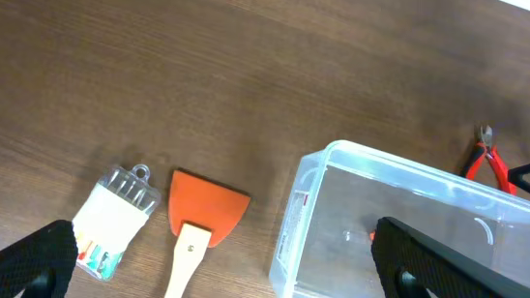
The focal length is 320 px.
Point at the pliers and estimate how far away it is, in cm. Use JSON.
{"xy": [485, 149], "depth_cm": 43.2}
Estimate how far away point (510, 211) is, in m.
0.38
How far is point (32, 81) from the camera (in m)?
0.38
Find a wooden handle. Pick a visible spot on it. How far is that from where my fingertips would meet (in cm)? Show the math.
Where the fingertips would meet: at (224, 235), depth ~ 9.5 cm
Wooden handle: at (192, 241), depth ~ 35.5 cm
Forward = object depth - fingertip depth = 35.5 - 9.5 = 26.0 cm
Right of the fingertips ~ -3.8 cm
Down from the fingertips ~ 9.8 cm
Distance = sqrt(forward**2 + right**2 + down**2) = sqrt(26.0**2 + (-3.8)**2 + 9.8**2) = 28.0 cm
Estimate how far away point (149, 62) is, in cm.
39.6
